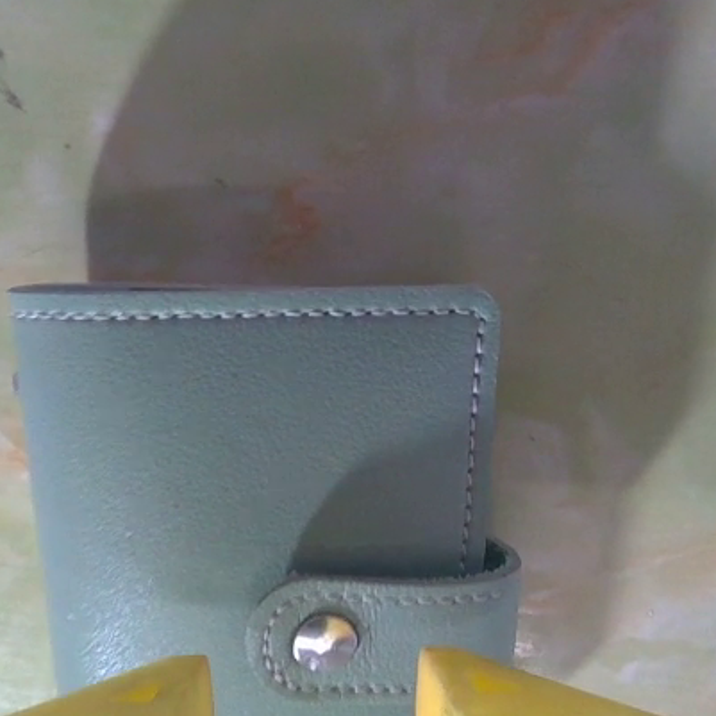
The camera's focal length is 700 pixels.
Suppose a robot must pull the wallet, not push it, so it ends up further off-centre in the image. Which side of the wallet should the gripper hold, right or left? left
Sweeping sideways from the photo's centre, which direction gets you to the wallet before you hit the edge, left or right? left
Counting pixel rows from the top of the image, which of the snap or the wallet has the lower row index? the wallet
